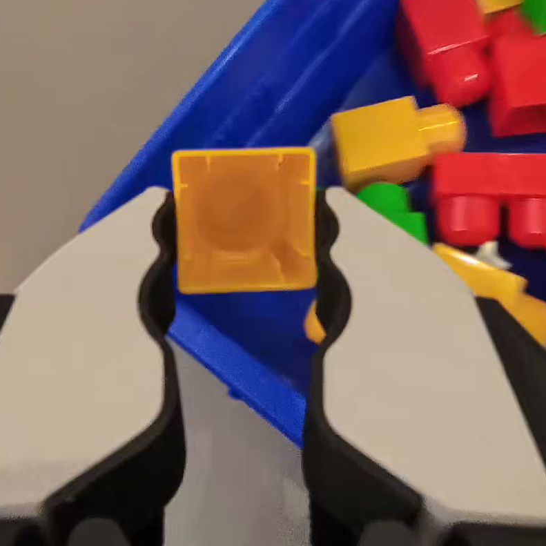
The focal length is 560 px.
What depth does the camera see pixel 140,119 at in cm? 31.1
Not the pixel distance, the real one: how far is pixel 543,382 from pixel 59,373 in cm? 6.8
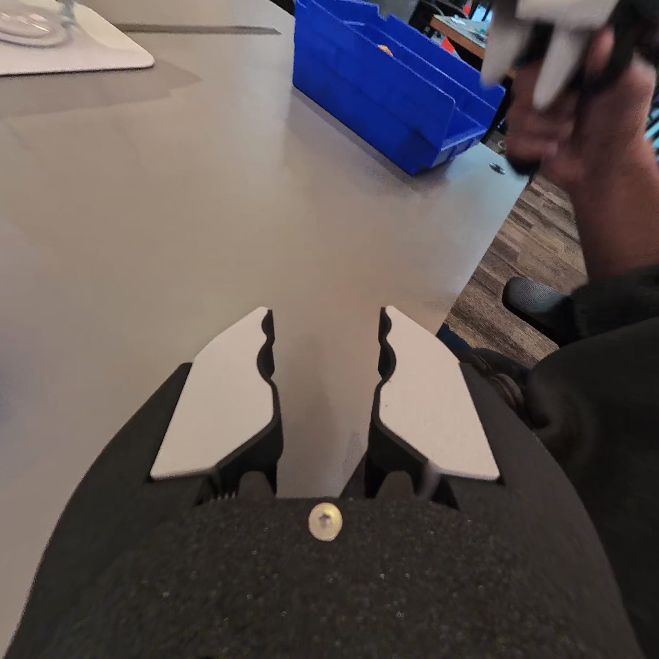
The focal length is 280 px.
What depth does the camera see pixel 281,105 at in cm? 41.4
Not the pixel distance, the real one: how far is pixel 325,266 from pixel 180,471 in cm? 23.3
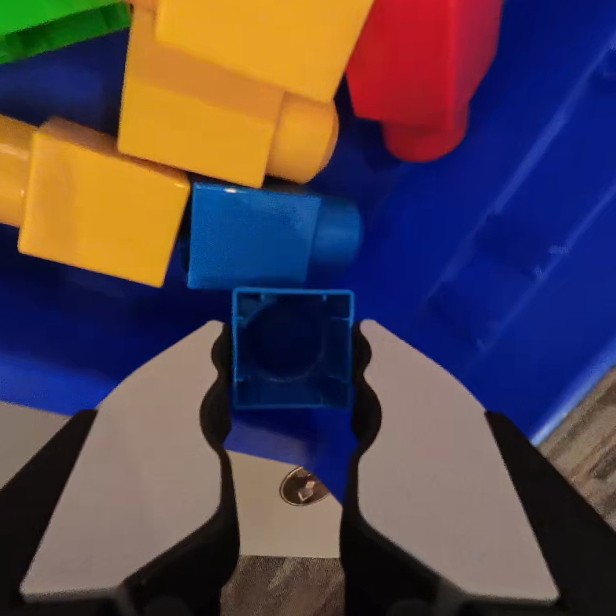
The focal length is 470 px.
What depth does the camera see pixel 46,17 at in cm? 10.3
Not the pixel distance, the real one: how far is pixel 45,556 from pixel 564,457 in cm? 196.1
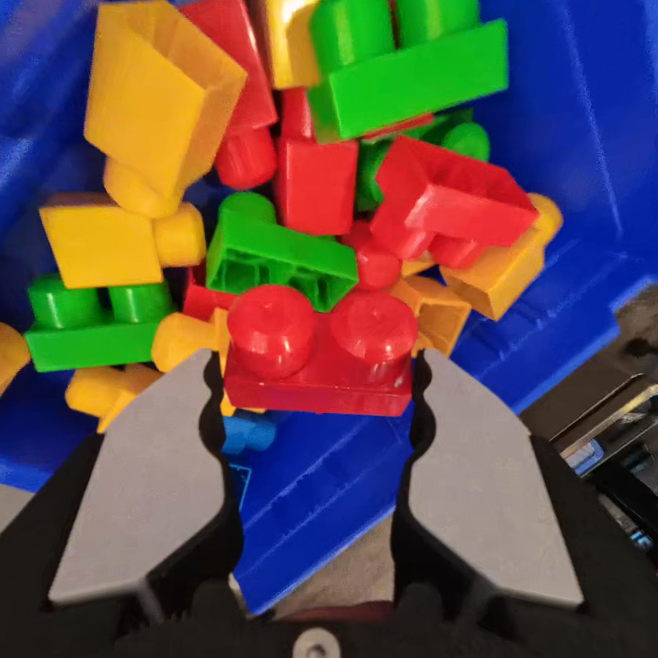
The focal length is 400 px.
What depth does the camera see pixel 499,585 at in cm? 5.6
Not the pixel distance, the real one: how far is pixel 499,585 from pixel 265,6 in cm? 18.1
